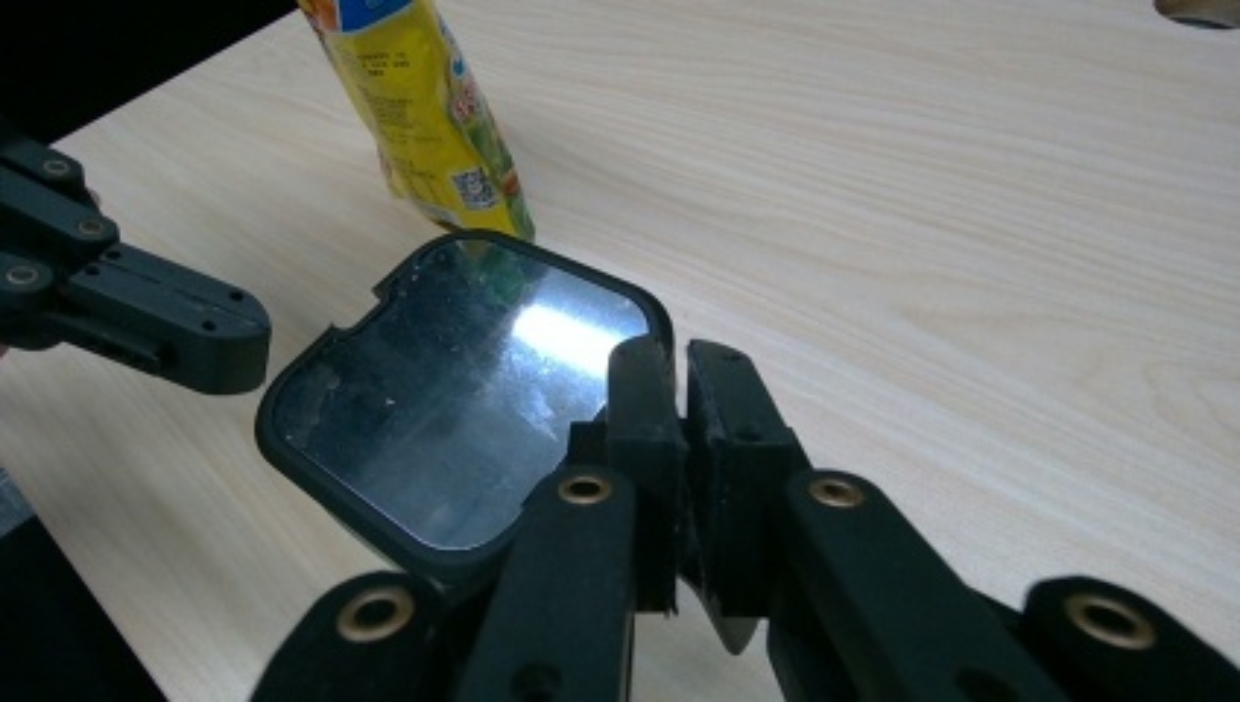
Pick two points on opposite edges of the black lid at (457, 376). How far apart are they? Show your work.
Actual size ≈ 7.2 cm
Edge pixels: (348, 524), (551, 251)
Apparent size = √((551 − 348)² + (524 − 251)²) = 340 px
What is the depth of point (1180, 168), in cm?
26.3
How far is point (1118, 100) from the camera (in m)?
0.29
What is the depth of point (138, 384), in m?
0.27
